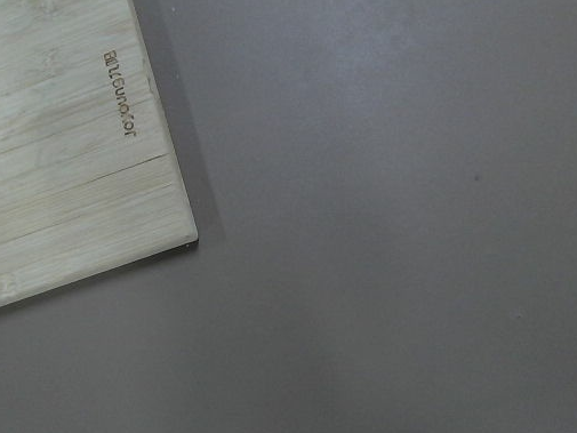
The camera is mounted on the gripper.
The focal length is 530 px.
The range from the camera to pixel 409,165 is 14.6 inches.
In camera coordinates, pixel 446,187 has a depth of 14.4 inches.
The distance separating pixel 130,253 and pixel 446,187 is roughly 8.9 inches.
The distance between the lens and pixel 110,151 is 15.3 inches.
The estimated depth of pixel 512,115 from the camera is 14.4 inches.
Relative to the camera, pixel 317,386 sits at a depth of 14.1 inches.
